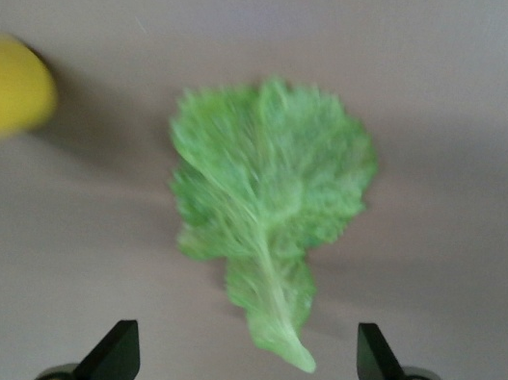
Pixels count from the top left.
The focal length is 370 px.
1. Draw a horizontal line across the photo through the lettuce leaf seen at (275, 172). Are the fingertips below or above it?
below
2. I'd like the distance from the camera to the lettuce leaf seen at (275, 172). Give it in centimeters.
20.7 centimetres
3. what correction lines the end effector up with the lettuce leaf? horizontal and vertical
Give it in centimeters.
right by 1.1 centimetres and up by 6.7 centimetres
